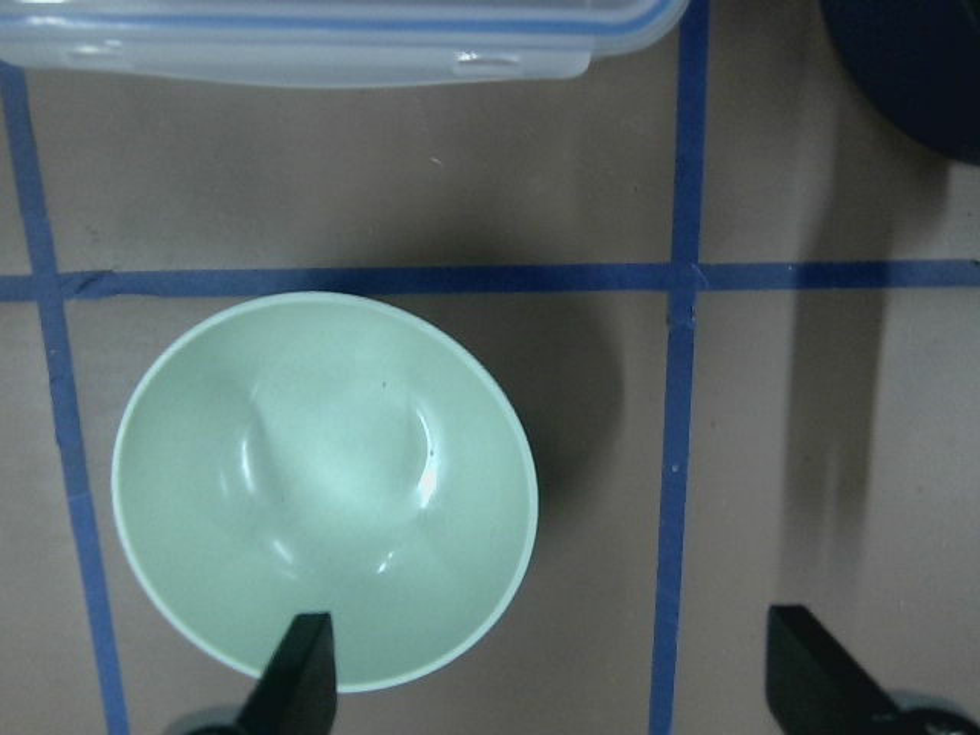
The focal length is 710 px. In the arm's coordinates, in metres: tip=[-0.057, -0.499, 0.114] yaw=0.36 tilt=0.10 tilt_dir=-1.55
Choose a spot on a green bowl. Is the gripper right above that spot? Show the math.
Green bowl: at (322, 455)
Spot straight below the gripper: (539, 517)
Offset right in the image ≈ -0.083 m
Offset up in the image ≈ 0.003 m
Image right, in the arm's axes = (cos(yaw), sin(yaw)) = (cos(0.36), sin(0.36)) = (0.936, 0.352)
Image up, in the arm's axes = (-sin(yaw), cos(yaw)) = (-0.352, 0.936)
Move = offset right × image right + offset up × image up = -0.083 × (0.936, 0.352) + 0.003 × (-0.352, 0.936) = (-0.079, -0.026) m
Goal = tip + move = (-0.057, -0.499) + (-0.079, -0.026) = (-0.136, -0.525) m
Length of the move = √((-0.079)² + (-0.026)²) = 0.083 m
Lined up (within 0.02 m)? 0.083 ≥ 0.02, so no
